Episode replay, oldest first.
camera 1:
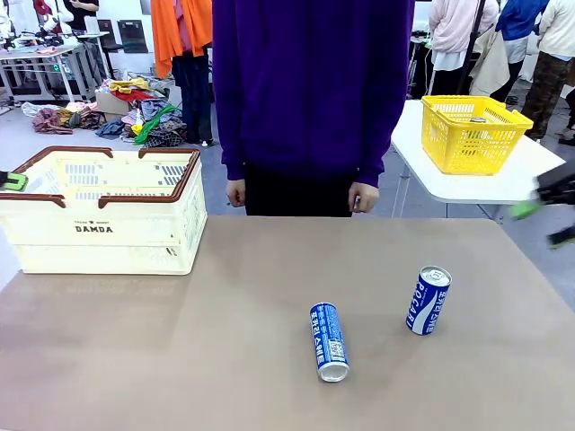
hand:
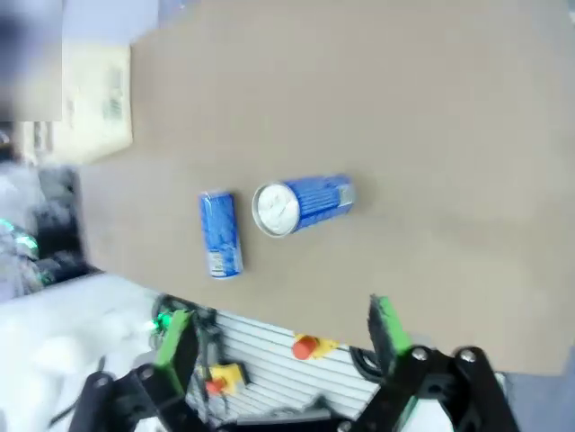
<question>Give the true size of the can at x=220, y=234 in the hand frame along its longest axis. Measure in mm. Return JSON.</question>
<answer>{"answer_mm": 128}</answer>
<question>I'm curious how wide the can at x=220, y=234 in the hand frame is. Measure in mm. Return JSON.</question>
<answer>{"answer_mm": 54}</answer>
